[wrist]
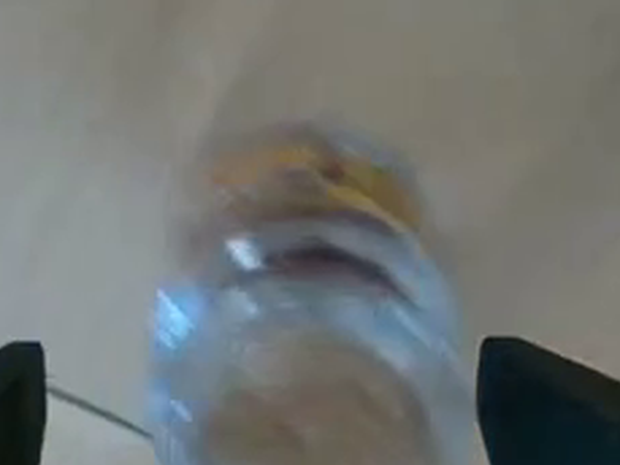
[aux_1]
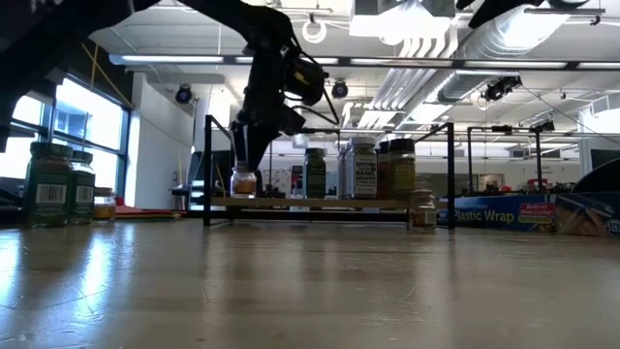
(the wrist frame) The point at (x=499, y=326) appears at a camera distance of 22cm.
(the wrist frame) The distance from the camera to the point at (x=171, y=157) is 14cm.
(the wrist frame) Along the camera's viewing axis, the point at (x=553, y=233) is 20cm out.
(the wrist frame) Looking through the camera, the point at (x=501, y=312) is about 21cm away.
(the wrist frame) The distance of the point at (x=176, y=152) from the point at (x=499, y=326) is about 10cm.
